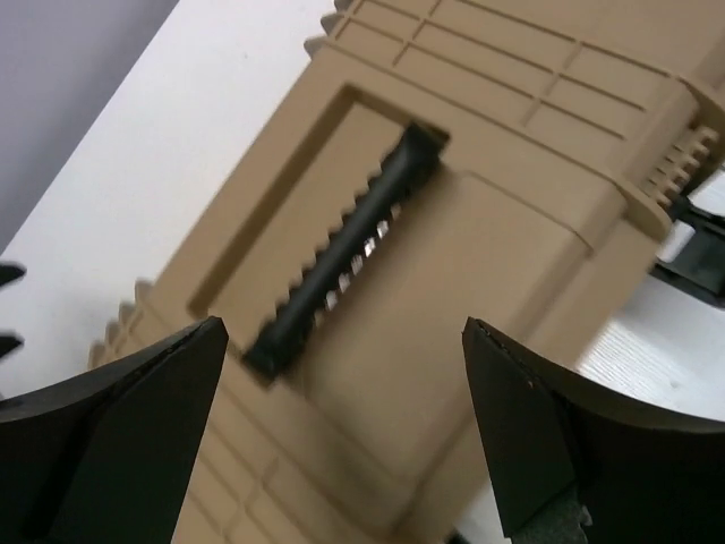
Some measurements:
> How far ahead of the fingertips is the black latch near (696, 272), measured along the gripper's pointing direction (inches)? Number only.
3.5
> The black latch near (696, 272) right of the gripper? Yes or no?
Yes.
